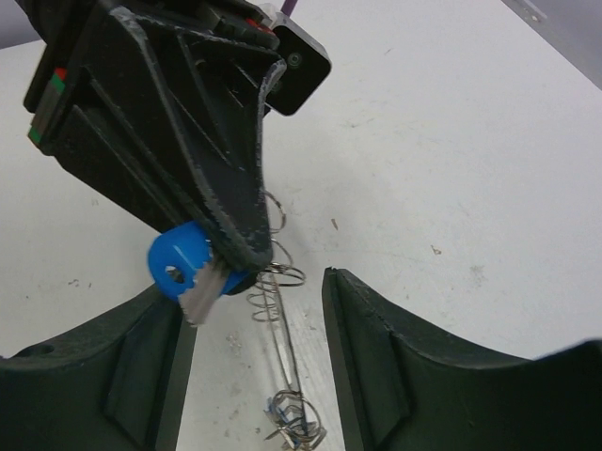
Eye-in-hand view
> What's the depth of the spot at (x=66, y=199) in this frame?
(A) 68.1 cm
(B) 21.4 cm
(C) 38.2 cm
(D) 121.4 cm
(C)
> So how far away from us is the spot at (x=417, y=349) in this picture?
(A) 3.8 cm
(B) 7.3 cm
(B)
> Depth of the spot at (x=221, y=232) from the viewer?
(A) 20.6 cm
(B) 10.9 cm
(B)
